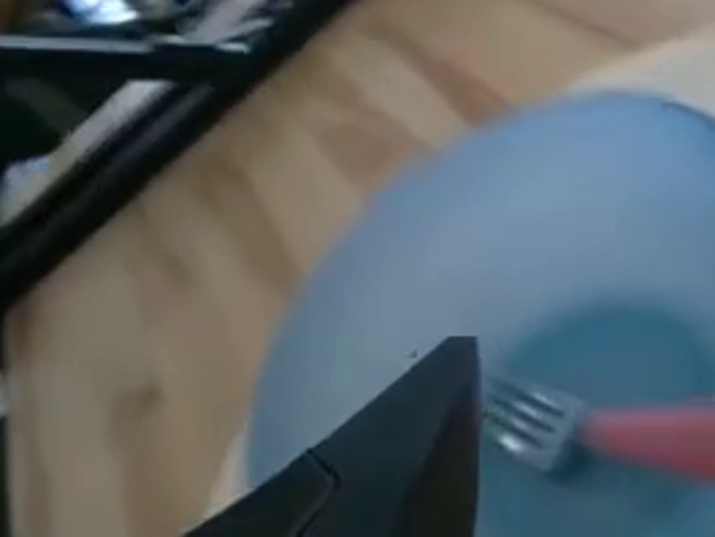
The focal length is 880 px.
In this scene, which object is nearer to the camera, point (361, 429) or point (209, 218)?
point (361, 429)

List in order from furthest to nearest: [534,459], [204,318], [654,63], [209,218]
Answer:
[209,218] → [204,318] → [654,63] → [534,459]

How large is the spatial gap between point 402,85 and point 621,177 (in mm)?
241

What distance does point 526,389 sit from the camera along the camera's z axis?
303 mm

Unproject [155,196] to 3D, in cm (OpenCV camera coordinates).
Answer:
(-12.7, -4.8, 61.1)

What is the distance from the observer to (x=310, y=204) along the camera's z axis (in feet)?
1.583

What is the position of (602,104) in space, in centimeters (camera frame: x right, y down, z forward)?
(7.7, -5.2, 26.9)

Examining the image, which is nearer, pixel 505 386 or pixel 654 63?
pixel 505 386

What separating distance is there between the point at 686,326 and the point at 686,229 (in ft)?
0.110

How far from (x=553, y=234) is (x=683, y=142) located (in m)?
0.070

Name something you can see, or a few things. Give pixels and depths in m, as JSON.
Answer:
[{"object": "bowl", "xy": [515, 259], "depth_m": 0.315}]

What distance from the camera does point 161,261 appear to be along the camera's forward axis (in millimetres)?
548

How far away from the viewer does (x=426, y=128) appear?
45.7 cm

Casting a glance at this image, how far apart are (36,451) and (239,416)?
0.146 metres

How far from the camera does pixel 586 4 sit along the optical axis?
17.14 inches

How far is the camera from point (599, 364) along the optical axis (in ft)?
0.968

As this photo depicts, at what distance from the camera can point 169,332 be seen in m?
0.493

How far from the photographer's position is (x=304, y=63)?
598 mm
